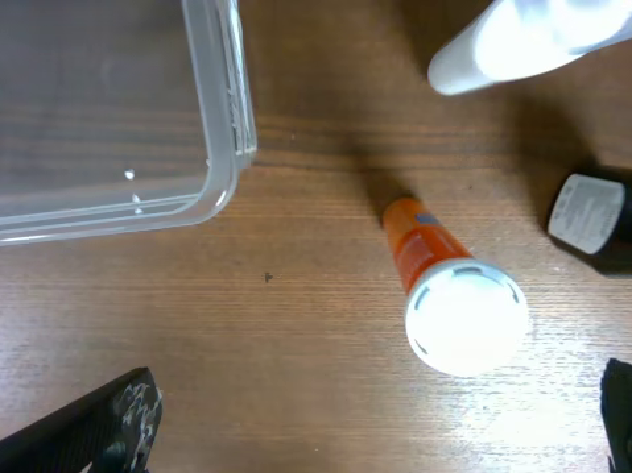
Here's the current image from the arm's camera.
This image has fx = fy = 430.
> From the camera's spot, on which side of the orange tube near <424, 244> should I tell someone to look for the white bottle near <529, 34>, right or left?
Right.
> Which direction, as seen by the camera, would carry the white bottle near <529, 34> toward the orange tube near <424, 244> rather than away from it: left or right?
Left.
